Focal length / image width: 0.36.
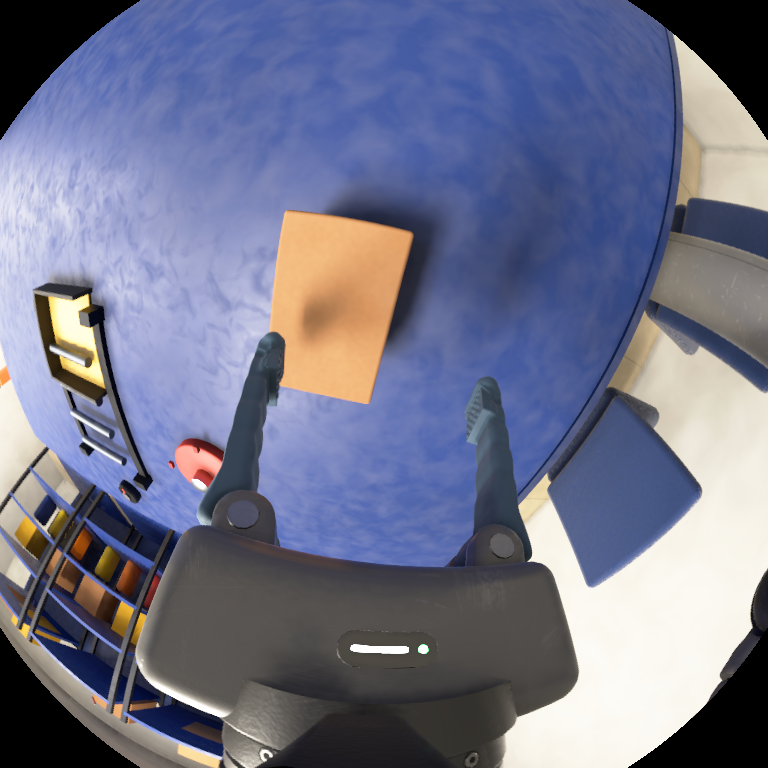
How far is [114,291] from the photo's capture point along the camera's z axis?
24.5 centimetres

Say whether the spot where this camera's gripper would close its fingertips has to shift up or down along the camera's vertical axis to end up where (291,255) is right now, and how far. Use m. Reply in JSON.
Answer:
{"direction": "up", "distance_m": 0.082}

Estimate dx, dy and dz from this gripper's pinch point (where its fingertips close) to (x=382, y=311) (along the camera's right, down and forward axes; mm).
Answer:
(1, -45, 11)

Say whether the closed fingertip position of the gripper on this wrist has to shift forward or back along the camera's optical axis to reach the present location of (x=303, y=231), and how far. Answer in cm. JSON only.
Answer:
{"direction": "back", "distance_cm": 1.8}

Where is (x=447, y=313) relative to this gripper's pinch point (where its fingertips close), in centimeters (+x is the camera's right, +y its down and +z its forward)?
(6.9, -6.8, 10.1)

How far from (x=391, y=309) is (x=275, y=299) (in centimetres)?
8.5

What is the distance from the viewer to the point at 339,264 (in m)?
0.171

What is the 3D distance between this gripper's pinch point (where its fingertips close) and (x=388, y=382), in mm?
144

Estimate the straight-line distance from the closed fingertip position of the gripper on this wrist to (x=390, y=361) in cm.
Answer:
13.2

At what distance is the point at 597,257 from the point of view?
0.232 metres

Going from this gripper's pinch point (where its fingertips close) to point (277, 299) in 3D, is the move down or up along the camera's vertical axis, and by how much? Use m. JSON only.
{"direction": "up", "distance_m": 0.055}

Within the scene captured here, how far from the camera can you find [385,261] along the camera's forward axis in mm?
170

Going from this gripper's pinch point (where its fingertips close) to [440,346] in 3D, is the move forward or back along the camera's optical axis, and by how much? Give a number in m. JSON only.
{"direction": "forward", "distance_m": 0.120}

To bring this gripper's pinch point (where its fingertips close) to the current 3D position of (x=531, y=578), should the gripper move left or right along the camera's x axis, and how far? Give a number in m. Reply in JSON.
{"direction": "right", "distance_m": 0.040}

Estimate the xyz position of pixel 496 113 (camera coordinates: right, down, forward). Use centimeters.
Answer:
(11.3, -27.2, 16.2)

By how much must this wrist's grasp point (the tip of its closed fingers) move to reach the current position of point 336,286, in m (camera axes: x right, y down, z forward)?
(-0.030, -0.061, 0.002)

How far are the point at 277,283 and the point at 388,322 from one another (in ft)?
0.280

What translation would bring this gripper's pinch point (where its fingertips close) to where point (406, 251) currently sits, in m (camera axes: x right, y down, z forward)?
(0.017, -0.081, -0.010)

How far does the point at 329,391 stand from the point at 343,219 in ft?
0.435

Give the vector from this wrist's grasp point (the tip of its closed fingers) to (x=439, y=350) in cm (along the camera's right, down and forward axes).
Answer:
(6.4, -3.1, 12.3)
